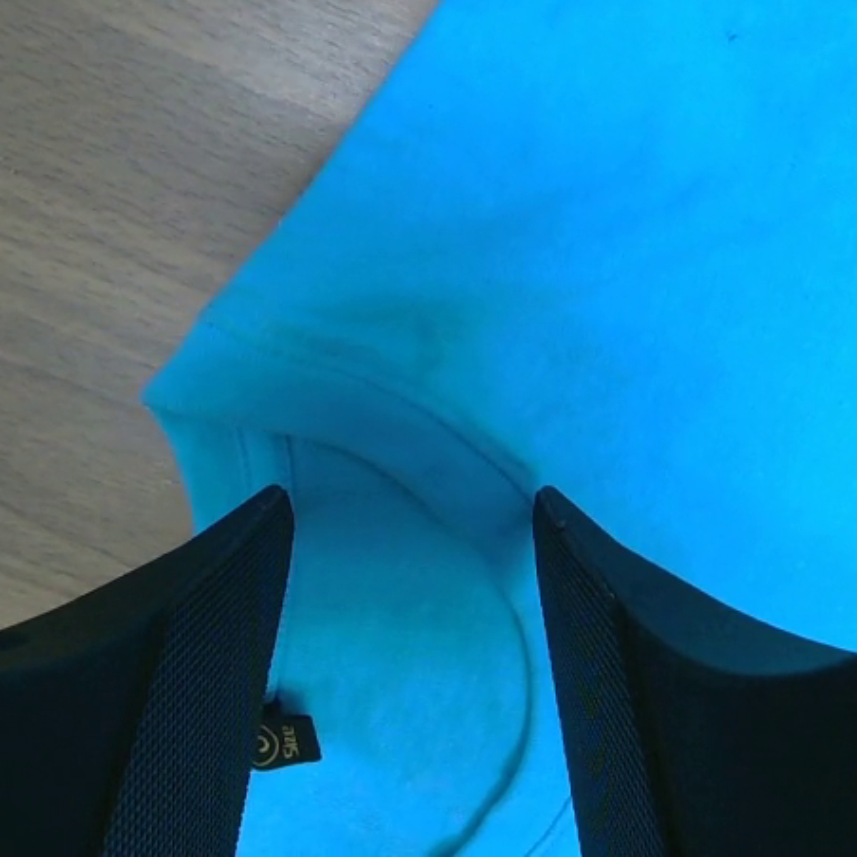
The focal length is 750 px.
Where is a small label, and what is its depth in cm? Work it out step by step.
Location: (289, 744)
Edge pixels: (276, 700), (287, 765)
Size in pixels = sqrt((287 - 276)^2 + (765 - 700)^2) = 66 px
True size ≈ 1.4 cm
Depth = focal length * true size / size in pixels = 750 * 1.4 / 66 = 15.9 cm
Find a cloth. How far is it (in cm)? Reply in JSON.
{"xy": [668, 241], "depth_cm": 14.1}
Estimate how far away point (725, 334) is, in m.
0.146
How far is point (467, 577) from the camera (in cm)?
16.3
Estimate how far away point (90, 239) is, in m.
0.140
